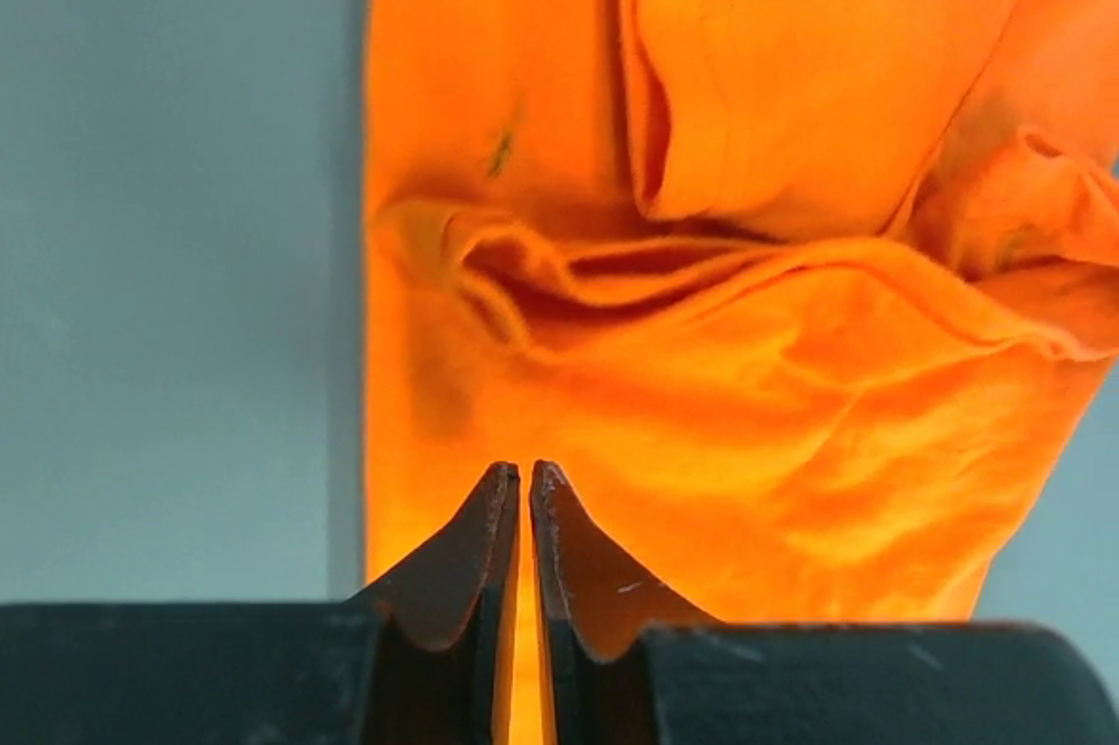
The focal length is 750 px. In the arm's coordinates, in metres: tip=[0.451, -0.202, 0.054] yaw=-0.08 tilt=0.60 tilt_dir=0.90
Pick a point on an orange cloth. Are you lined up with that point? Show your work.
Orange cloth: pixel (744, 208)
Spot straight below the gripper: (487, 434)
Gap right in the picture ≈ 0.055 m
Gap up in the picture ≈ 0.050 m
Picture right, in the arm's axes = (cos(yaw), sin(yaw)) = (cos(-0.08), sin(-0.08)) = (0.997, -0.080)
Picture up, in the arm's axes = (-sin(yaw), cos(yaw)) = (0.080, 0.997)
Move = gap right * picture right + gap up * picture up = 0.055 * (0.997, -0.080) + 0.050 * (0.080, 0.997) = (0.059, 0.045) m
New position = tip + move = (0.451, -0.202) + (0.059, 0.045) = (0.510, -0.157) m
Length of the move = sqrt(0.059^2 + 0.045^2) = 0.074 m
Lined up (within 0.02 m)? 0.074 >= 0.02, so no
